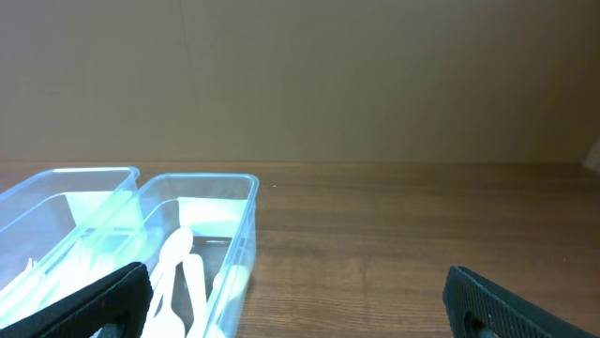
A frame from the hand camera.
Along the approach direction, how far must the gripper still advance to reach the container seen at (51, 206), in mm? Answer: 257
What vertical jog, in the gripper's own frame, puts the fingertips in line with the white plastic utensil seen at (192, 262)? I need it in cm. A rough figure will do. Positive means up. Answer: -17
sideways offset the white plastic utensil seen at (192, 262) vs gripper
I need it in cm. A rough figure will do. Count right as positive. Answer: -12
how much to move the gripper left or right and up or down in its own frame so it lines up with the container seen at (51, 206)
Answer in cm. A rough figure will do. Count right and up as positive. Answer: (-32, -13)
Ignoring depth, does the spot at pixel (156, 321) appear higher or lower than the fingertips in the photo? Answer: lower
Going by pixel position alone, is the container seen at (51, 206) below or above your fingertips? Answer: above
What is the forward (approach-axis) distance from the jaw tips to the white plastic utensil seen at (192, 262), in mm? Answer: 197
